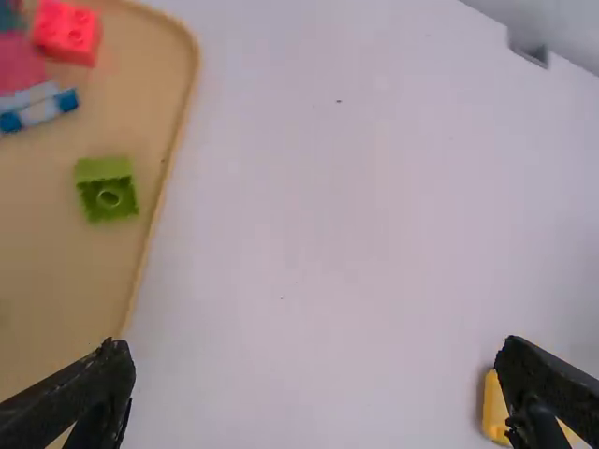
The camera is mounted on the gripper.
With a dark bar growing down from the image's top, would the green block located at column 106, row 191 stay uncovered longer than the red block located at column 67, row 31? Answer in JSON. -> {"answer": "yes"}
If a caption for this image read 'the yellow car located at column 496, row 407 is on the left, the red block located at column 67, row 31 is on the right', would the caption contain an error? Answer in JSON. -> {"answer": "yes"}
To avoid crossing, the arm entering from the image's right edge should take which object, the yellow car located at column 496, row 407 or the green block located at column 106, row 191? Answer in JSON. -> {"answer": "the yellow car"}
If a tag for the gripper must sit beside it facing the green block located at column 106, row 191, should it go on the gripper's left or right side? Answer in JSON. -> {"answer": "left"}
